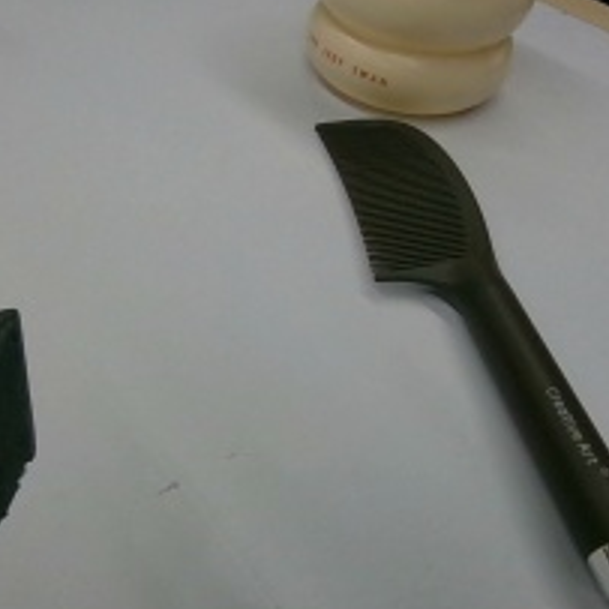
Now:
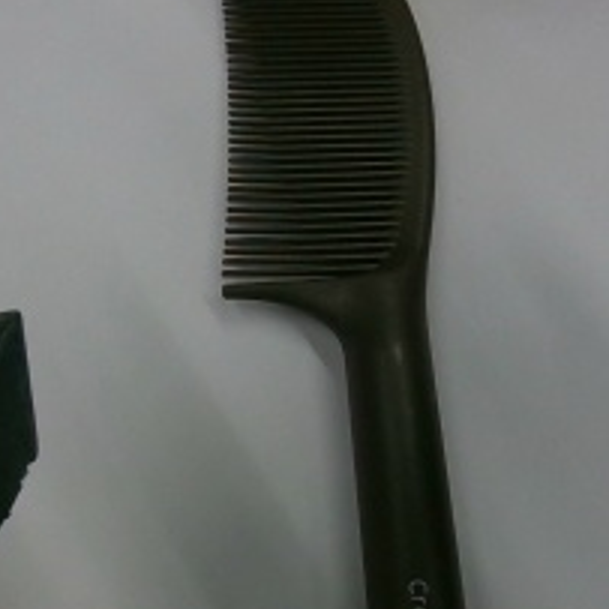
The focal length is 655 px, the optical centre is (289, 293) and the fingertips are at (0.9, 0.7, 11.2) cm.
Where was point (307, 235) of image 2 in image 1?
[414, 246]
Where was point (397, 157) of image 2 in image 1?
[456, 205]
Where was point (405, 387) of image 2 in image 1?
[505, 312]
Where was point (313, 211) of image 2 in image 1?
[414, 234]
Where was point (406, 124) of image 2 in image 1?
[456, 191]
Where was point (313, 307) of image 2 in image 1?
[430, 280]
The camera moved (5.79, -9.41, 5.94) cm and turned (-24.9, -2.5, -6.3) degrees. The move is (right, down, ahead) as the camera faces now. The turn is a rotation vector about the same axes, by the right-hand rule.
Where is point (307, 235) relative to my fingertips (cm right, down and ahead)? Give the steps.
Match in image 1: (414, 246)
Lens distortion: small
Corrected for the turn = (414, 246) rotated by (24.9, 2.5, 6.3) degrees = (486, -53)
Parallax in y = -53 - 235 = -288 px
Pixels from centre = -53 - 293 = -346 px
Depth = (focal length · move down - pixels from centre · move ahead) / parallax = (655 · (-9.41) - (-346) · 5.94) / (-288) = (-6163.55 - (-2055.24)) / (-288) = -4108.31 / (-288) = 14.3 cm
Right of the camera = (x - centre x) · depth / focal length = (307 - 289) · 14.3 / 655 = 0.4 cm
Down from the camera = (y - centre y) · depth / focal length = (235 - 293) · 14.3 / 655 = -1.3 cm
Offset = (right, down, depth) - fingertips = (0.4, -1.3, 14.3) - (0.9, 0.7, 11.2) = (-0.5, -2.0, 3.1) cm
If I closed now, would that point be between the fingertips? no
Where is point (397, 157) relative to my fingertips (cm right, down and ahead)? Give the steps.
Match in image 1: (456, 205)
Lens distortion: small
Corrected for the turn = (456, 205) rotated by (24.9, 2.5, 6.3) degrees = (546, -102)
Parallax in y = -102 - 157 = -259 px
Pixels from centre = -102 - 293 = -395 px
Depth = (focal length · move down - pixels from centre · move ahead) / parallax = (655 · (-9.41) - (-395) · 5.94) / (-259) = (-6163.55 - (-2346.3)) / (-259) = -3817.25 / (-259) = 14.7 cm
Right of the camera = (x - centre x) · depth / focal length = (397 - 289) · 14.7 / 655 = 2.4 cm
Down from the camera = (y - centre y) · depth / focal length = (157 - 293) · 14.7 / 655 = -3.1 cm
Offset = (right, down, depth) - fingertips = (2.4, -3.1, 14.7) - (0.9, 0.7, 11.2) = (1.5, -3.8, 3.5) cm
If I closed now, would that point be between the fingertips? no
